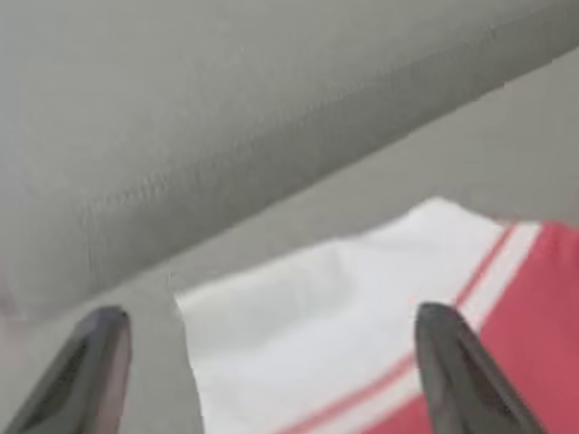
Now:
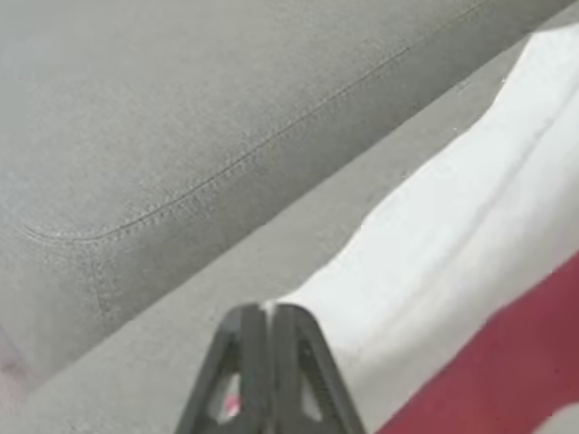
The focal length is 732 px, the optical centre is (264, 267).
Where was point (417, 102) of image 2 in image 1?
[432, 110]
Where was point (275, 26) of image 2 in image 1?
[305, 12]
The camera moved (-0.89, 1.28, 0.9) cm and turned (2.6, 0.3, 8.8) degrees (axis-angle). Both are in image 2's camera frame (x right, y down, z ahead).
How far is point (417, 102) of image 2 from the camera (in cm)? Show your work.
Match in image 1: (432, 110)
Lens distortion: small
With the camera's turn undone = (432, 110) rotated by (-2.6, -0.3, -8.8) degrees = (403, 121)
Shift in y = 121 - 102 = 19 px
Pixels from centre = 121 - 267 = -146 px
Depth = (focal length * move down - pixels from centre * move ahead) / shift = (732 * 1.28 - (-146) * 0.9) / 19 = (936.96 - (-131.4)) / 19 = 1068.36 / 19 = 56.2 cm
